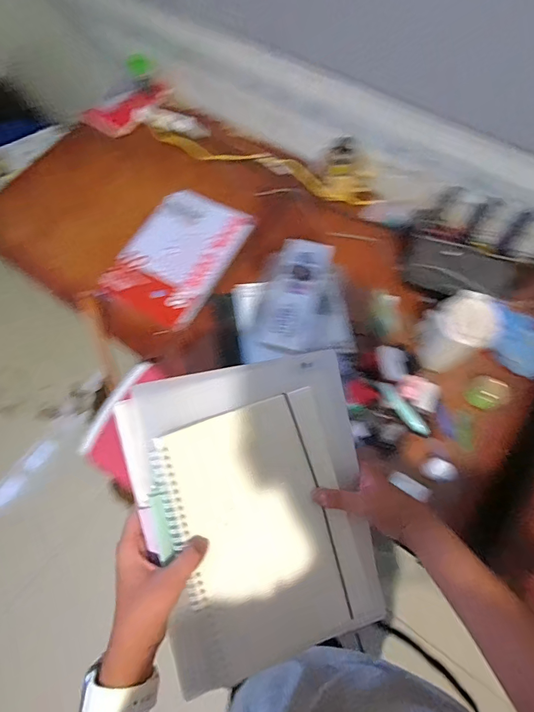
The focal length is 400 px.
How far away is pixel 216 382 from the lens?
41.2 cm

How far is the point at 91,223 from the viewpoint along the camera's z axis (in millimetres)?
1007

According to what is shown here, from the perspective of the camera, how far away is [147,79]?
1.081m

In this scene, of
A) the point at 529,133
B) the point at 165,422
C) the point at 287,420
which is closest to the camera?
the point at 165,422

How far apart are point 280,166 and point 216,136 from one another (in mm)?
187

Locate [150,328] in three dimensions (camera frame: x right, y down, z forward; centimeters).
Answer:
(-25.8, -6.2, 87.9)

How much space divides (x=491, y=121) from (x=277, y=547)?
802mm

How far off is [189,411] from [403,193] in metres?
0.822

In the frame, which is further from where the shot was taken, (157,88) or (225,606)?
(157,88)

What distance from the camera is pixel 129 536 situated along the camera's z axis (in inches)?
15.03

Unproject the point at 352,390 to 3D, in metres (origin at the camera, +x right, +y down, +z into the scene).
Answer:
(0.174, 0.071, 0.810)

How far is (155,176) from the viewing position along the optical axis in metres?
1.049

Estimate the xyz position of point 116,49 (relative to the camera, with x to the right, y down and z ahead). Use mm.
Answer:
(-477, -969, 1258)

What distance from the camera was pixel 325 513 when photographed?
43.7 cm

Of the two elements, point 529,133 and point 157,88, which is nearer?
point 529,133

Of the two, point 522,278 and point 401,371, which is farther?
point 522,278

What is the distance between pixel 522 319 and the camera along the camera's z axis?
828mm

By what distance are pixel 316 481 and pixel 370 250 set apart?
65.5cm

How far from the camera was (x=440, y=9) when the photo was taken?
0.661 m

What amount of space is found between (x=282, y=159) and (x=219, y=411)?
0.833 m

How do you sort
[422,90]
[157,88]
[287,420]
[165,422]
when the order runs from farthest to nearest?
1. [157,88]
2. [422,90]
3. [287,420]
4. [165,422]

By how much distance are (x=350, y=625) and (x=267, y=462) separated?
20.1 cm

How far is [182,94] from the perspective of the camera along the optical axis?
1102mm
